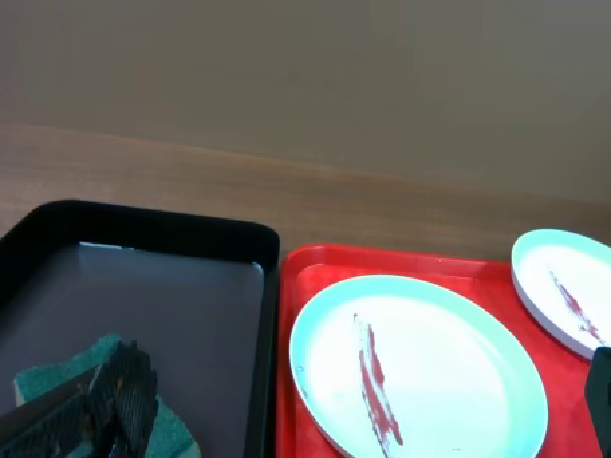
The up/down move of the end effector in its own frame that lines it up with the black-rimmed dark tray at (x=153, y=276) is 12.3 cm down.
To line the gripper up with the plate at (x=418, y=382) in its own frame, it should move 3.5 cm right and 17.4 cm down.
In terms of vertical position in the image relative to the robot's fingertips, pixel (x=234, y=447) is further down.
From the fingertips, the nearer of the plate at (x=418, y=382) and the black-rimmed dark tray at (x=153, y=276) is the plate.
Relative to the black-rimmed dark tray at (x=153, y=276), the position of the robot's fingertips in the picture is lower.
